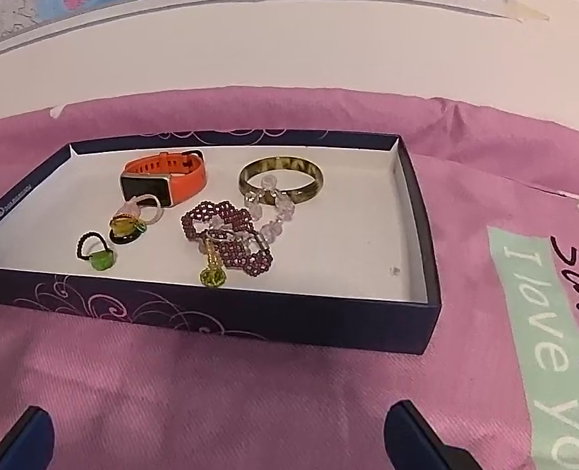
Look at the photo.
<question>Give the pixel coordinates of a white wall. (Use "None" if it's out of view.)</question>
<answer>(215, 50)</answer>
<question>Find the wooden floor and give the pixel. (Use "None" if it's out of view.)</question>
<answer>None</answer>
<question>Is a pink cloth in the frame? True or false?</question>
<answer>True.</answer>
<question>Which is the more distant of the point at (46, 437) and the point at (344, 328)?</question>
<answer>The point at (344, 328).</answer>
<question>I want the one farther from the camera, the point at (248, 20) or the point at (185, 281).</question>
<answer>The point at (248, 20).</answer>
